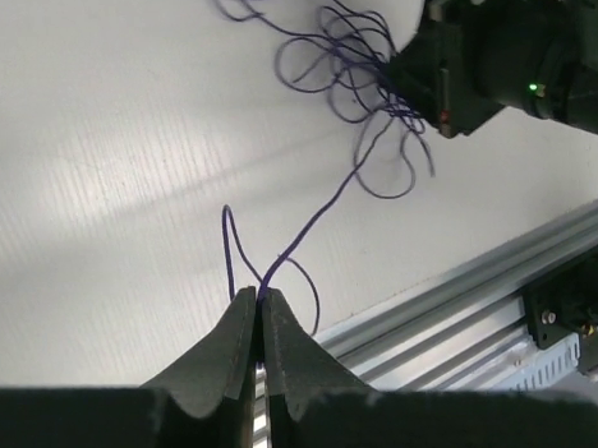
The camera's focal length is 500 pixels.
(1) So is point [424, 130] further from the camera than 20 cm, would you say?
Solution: Yes.
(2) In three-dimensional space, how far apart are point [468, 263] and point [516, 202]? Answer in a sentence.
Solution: The vector from point [468, 263] to point [516, 202] has a length of 8.5 cm.
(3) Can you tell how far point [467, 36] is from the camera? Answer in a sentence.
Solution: The distance from the camera to point [467, 36] is 27.3 cm.
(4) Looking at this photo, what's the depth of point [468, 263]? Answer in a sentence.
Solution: In this image, the depth of point [468, 263] is roughly 46.7 cm.
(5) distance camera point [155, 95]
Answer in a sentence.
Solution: Looking through the camera, point [155, 95] is about 31.4 cm away.
